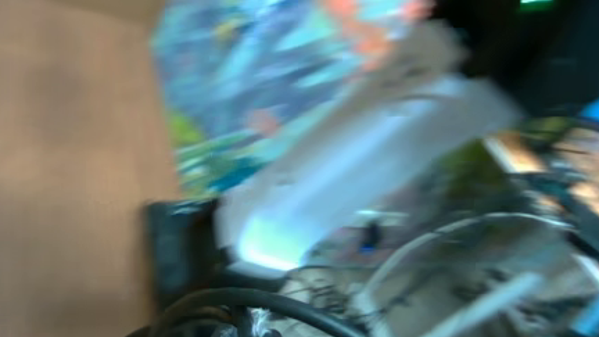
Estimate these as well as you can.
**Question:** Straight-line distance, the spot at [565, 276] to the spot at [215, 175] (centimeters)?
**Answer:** roughly 96.7 centimeters

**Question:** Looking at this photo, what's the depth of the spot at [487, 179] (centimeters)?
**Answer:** Maybe 133.2 centimeters.

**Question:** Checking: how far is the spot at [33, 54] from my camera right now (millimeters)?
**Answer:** Close to 581 millimeters.

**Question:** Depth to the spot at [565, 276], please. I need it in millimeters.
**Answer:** About 1255 millimeters.

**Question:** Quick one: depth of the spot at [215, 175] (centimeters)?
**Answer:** The depth is 117.3 centimeters.

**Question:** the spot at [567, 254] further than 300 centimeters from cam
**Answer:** No

